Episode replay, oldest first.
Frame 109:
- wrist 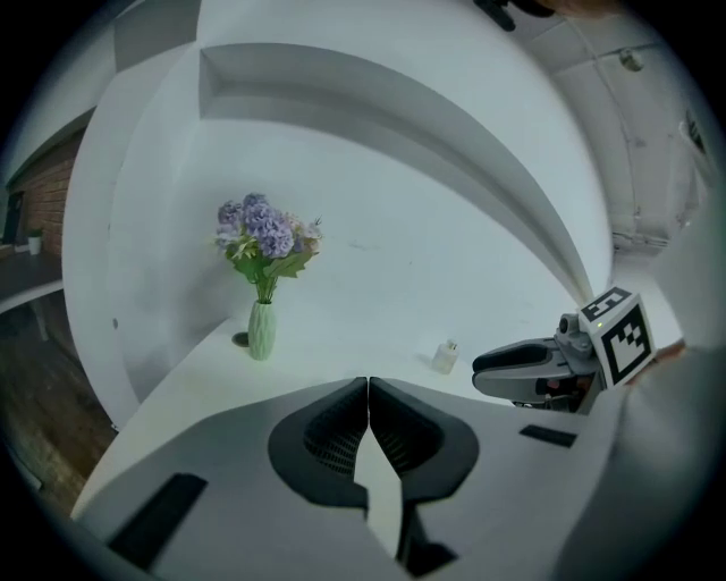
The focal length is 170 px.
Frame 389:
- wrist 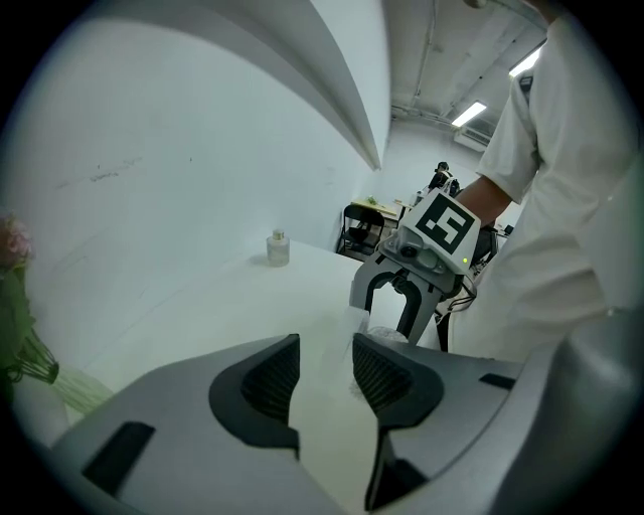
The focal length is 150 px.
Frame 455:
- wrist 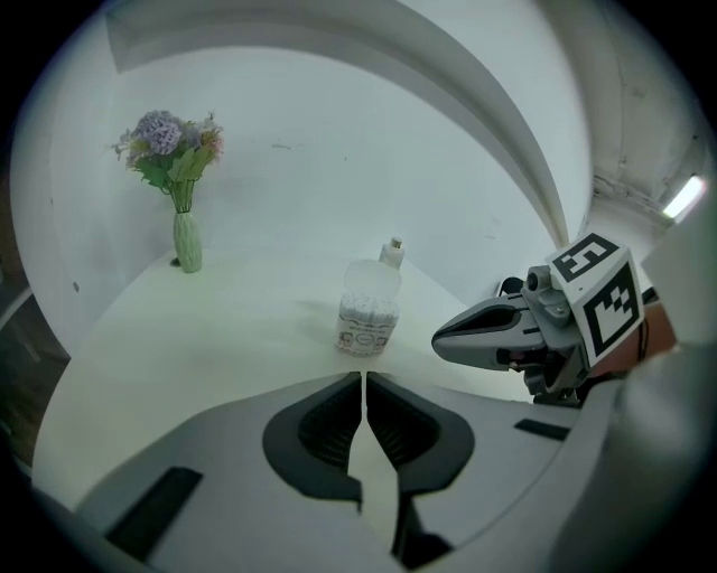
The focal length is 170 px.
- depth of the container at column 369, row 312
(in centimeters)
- 19.0 centimeters.
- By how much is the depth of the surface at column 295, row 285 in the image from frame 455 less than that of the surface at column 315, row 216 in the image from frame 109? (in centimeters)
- 8.6 centimeters.
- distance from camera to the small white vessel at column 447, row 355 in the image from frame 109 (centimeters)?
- 45.7 centimeters.
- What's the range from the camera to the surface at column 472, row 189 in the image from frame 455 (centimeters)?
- 60.2 centimeters.
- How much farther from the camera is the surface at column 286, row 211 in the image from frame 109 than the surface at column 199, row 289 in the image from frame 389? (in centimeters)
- 9.5 centimeters.
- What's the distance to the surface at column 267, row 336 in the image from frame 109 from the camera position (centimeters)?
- 31.1 centimeters.
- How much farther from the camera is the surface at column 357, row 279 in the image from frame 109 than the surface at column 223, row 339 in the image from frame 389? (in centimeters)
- 26.2 centimeters.
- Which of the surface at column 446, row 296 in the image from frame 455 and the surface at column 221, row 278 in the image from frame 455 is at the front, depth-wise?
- The surface at column 221, row 278 in the image from frame 455.
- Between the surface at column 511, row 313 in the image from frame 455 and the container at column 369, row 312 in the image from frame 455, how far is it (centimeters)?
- 15.7 centimeters.
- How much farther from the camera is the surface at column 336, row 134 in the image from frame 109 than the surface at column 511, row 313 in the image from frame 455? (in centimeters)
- 23.0 centimeters.
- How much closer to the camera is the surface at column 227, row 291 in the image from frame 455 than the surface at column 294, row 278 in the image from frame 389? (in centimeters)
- 13.4 centimeters.
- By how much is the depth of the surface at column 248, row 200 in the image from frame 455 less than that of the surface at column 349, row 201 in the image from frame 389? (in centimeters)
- 135.0 centimeters.
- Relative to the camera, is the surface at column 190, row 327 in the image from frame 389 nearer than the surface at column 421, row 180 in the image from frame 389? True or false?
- True.
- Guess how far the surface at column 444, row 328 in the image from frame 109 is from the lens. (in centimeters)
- 61.4 centimeters.
